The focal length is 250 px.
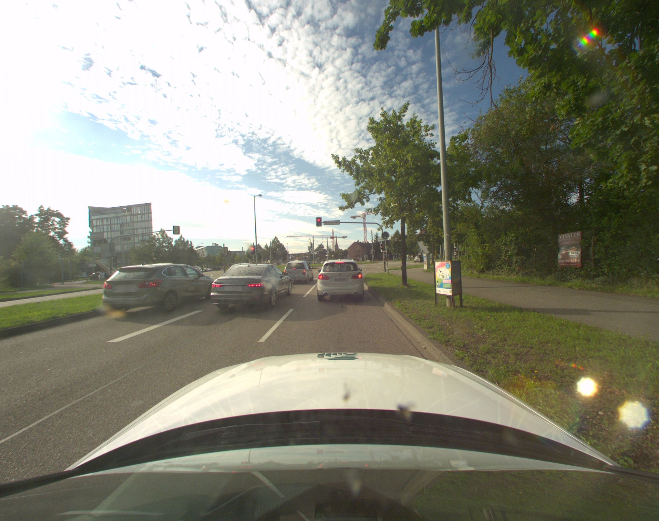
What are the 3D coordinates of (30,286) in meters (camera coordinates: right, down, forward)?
(-33.55, 2.99, 27.22)

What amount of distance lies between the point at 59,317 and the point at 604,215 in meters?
16.1

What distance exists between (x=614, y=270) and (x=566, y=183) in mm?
2865

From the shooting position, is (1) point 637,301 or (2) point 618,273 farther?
(2) point 618,273

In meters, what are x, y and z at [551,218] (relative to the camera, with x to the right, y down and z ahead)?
(8.67, -1.59, 9.83)

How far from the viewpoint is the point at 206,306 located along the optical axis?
28.8 feet

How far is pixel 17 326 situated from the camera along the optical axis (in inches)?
231

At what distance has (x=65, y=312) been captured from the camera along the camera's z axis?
722 centimetres

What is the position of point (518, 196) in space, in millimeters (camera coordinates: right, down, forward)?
(7565, -2545, 10148)

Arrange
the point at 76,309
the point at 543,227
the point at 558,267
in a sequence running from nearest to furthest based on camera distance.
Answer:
the point at 76,309 < the point at 558,267 < the point at 543,227

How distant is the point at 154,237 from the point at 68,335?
82260mm

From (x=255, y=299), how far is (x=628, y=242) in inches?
425

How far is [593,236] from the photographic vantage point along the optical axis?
783 cm

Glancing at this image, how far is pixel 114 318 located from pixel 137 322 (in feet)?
4.28

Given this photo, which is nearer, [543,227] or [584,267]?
[584,267]

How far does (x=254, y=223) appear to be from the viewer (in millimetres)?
29978

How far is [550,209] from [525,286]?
3.78 metres

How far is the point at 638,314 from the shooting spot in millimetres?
4754

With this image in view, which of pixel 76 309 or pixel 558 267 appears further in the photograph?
pixel 558 267

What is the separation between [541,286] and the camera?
8.82 metres

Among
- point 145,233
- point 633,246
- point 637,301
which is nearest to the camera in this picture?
point 637,301

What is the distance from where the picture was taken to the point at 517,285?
30.9 feet

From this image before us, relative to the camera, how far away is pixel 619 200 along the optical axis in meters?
7.11
